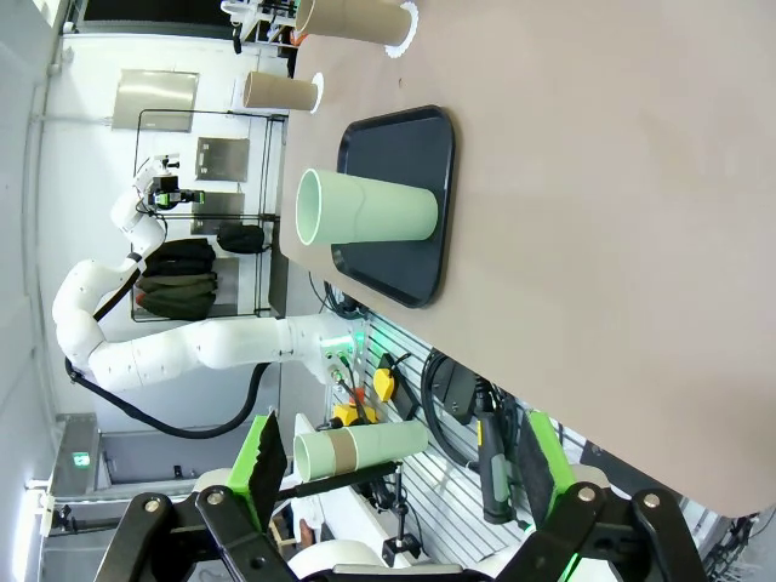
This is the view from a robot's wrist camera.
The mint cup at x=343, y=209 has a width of 7 centimeters.
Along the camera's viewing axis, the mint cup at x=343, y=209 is 46 centimeters out.
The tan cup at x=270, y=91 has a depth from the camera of 84 centimeters.
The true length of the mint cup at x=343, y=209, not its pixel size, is 17 centimeters.
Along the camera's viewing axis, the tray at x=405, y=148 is 59 centimeters out.
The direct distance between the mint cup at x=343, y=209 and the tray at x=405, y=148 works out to 19 centimeters.
